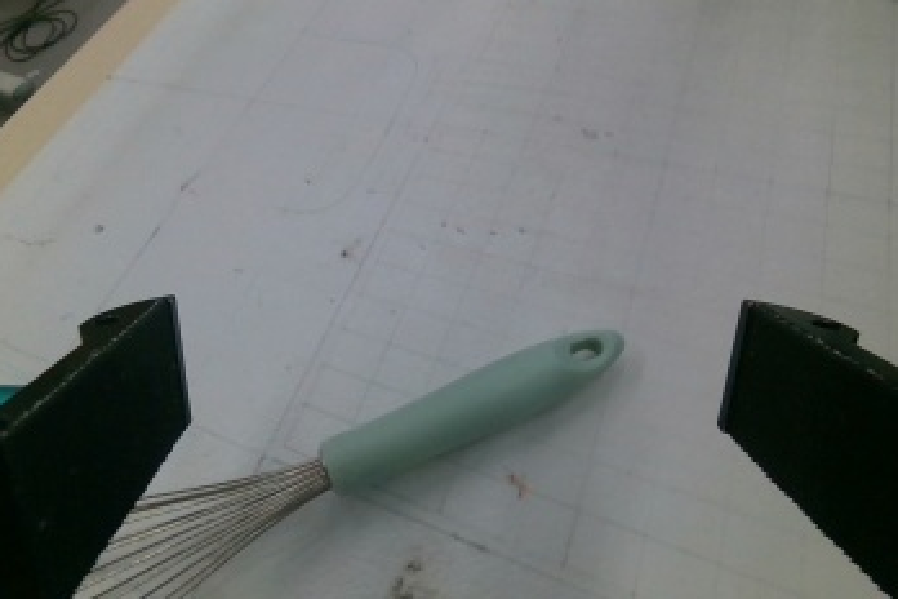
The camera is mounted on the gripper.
real length of the pale green handle at x=512, y=388 (cm):
12.5
viewer distance to the pale green handle at x=512, y=388 (cm):
21.4
depth at the whisk at x=189, y=527 (cm):
22.8
required jaw opening for the pale green handle at x=512, y=388 (cm):
2.4
